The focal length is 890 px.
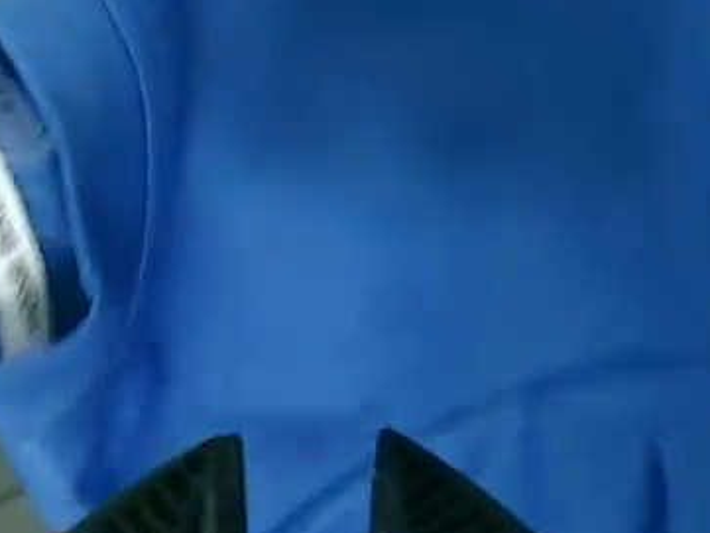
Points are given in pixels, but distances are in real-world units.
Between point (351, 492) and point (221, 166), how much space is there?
0.07m

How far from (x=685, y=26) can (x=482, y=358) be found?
7.4cm

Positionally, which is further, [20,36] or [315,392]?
[315,392]

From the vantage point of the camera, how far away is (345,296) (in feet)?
0.60

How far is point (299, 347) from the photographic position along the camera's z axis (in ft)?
0.61

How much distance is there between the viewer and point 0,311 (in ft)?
0.54

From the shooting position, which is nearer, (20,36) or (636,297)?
(20,36)

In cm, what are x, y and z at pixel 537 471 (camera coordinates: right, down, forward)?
(3.9, 4.3, 18.9)

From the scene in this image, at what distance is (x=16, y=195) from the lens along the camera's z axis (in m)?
0.16

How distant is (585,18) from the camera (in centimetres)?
17.5

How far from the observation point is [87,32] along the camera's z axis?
16.5 cm

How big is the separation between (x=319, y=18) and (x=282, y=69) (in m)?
0.01

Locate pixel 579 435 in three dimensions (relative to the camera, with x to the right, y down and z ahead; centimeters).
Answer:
(4.7, 3.5, 18.8)

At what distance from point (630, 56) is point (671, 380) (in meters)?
0.07

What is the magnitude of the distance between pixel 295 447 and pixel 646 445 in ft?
0.24

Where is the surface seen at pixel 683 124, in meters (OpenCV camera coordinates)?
(0.063, -0.027, 0.179)

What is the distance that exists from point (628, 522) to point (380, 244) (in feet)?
0.26

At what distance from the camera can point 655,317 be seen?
18.5 cm

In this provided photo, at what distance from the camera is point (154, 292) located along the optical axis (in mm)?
181

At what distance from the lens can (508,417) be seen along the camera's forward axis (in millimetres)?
188
